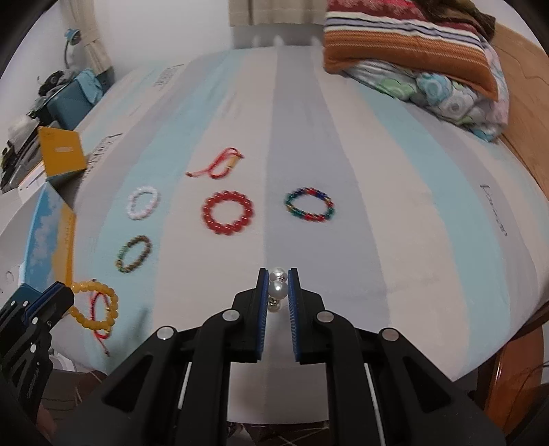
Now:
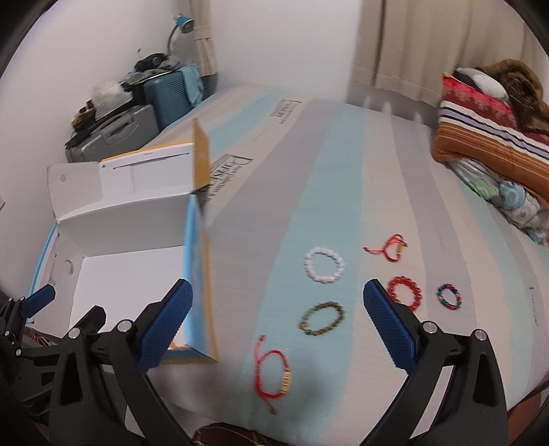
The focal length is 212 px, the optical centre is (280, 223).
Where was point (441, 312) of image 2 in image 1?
[292, 225]
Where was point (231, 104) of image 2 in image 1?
[121, 91]
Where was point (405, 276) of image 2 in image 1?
[229, 190]
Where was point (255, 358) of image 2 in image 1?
[90, 301]
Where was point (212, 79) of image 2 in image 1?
[109, 73]
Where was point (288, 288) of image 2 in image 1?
[112, 232]
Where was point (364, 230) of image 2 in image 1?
[194, 157]
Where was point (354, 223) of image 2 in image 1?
[186, 154]
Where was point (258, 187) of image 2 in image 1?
[116, 155]
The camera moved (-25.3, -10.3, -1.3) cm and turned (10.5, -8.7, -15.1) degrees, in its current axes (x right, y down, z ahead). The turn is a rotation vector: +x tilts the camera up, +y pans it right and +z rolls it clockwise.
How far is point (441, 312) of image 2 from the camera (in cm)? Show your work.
Match in image 1: (292, 225)
Lens distortion: too large to triangulate
Depth ≈ 28.5 cm
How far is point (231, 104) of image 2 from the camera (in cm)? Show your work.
Match in image 1: (121, 91)
Lens distortion: too large to triangulate
Depth ≈ 92.2 cm
